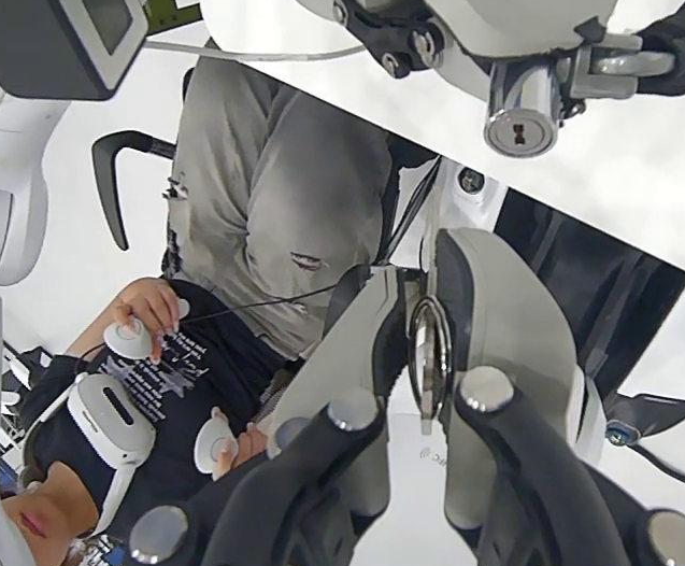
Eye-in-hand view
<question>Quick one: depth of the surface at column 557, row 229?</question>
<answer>82.7 cm</answer>
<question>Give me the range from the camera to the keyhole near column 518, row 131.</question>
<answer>12.0 cm</answer>
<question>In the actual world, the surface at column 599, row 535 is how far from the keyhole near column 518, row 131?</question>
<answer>9.2 cm</answer>
